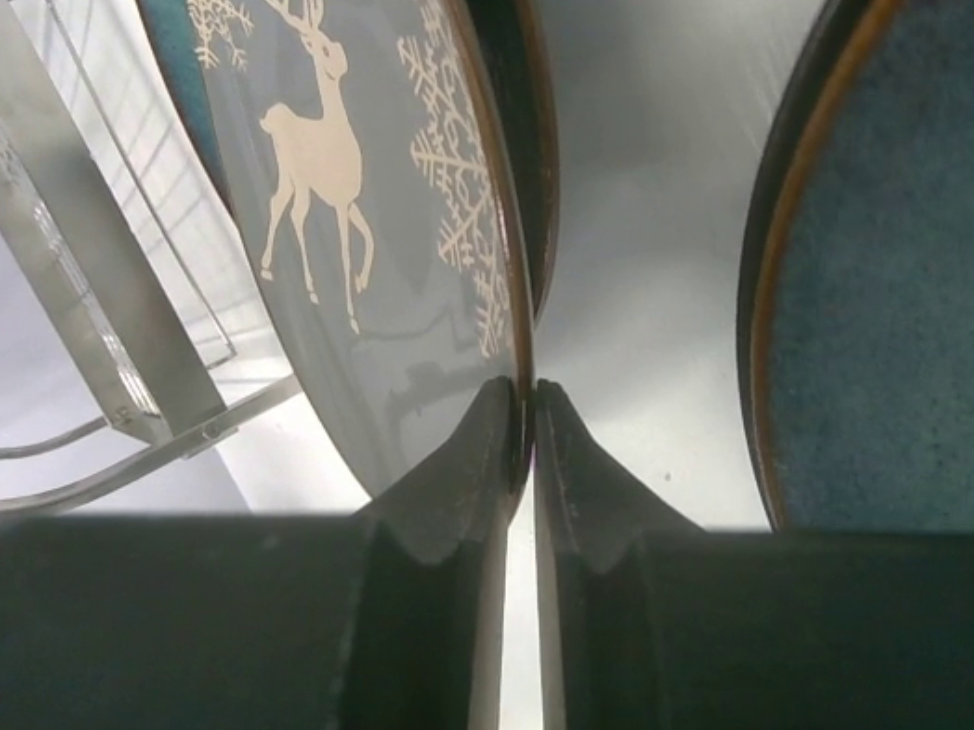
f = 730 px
The camera is separated from the dark teal plate @ [928, 344] by one hundred three millimetres.
The lateral correction needed for the dark teal plate @ [928, 344] is to the right.
